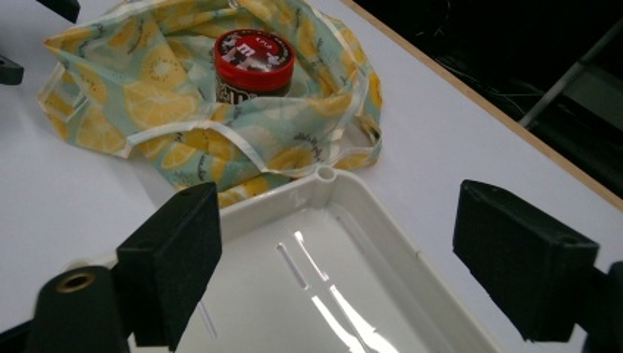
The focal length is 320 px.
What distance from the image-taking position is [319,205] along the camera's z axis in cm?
25.8

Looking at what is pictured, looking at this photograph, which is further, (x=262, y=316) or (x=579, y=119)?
(x=579, y=119)

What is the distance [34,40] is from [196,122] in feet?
0.772

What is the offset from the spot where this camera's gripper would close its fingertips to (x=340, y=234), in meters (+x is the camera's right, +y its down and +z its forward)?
(0.014, 0.039, 0.140)

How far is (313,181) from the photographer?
0.771 feet

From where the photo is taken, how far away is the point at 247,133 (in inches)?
8.73

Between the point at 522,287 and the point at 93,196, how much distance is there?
0.858 ft

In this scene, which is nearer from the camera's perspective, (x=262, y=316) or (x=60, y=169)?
(x=262, y=316)

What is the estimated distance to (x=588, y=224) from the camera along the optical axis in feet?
1.066

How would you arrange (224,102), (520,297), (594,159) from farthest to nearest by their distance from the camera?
(594,159)
(224,102)
(520,297)

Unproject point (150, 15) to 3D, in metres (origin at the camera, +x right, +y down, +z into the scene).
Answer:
(-0.145, -0.145, 0.287)

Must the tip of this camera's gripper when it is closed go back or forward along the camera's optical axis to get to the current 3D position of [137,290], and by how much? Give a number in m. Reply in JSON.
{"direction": "back", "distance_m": 0.050}

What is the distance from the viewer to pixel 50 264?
7.81 inches

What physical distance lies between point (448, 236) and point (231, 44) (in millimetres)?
242

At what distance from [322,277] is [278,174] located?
8.2 cm

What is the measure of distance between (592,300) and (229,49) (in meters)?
0.253

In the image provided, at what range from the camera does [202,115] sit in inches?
9.12

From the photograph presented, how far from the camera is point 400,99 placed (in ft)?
1.270

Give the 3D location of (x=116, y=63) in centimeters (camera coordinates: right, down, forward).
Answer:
(-17.5, -10.1, 28.7)

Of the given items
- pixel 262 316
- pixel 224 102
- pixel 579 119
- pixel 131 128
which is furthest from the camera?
pixel 579 119

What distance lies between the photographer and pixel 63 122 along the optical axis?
259mm

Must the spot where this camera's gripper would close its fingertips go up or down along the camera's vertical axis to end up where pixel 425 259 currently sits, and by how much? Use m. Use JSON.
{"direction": "down", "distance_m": 0.049}

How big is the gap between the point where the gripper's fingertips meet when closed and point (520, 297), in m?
0.060

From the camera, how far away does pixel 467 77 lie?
6.274ft

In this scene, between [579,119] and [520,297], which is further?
[579,119]

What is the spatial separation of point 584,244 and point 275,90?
22.8cm

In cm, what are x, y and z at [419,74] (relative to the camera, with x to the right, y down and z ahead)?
(14.8, -13.9, 43.4)
